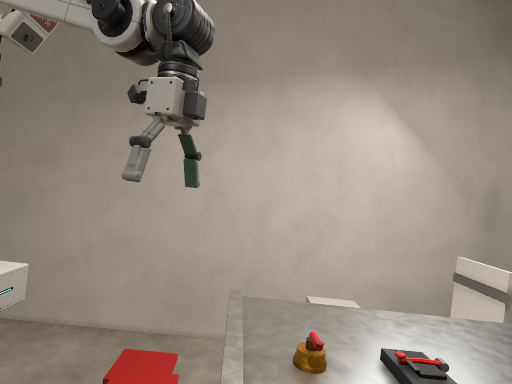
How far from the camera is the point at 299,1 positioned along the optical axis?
2747 mm

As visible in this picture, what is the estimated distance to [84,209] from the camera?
2.683 m

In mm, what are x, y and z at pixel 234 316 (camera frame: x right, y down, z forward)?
(-63, 363, 981)

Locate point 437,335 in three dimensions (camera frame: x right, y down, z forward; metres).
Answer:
(0.581, 0.460, 1.076)

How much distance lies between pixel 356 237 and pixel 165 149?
172.3 centimetres

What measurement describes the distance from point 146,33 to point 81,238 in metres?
2.574

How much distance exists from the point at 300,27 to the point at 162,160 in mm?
1563

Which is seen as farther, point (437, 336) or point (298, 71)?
point (298, 71)

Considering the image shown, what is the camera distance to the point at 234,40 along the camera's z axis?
2726 millimetres

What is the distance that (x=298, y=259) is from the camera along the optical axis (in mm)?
2766

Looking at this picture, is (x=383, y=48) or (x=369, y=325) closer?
(x=369, y=325)

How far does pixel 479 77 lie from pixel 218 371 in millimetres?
3094

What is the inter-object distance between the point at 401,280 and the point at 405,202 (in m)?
0.653

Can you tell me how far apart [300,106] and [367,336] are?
2.088 meters

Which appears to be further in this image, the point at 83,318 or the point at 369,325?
the point at 83,318

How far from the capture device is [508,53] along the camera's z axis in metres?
2.832

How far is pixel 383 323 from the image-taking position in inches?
44.39

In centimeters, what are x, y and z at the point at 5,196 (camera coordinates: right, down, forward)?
(-197.9, 3.6, 265.4)

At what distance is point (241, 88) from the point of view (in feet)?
8.962

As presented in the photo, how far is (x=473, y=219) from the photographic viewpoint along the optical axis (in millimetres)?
2831

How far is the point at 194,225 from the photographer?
8.938ft
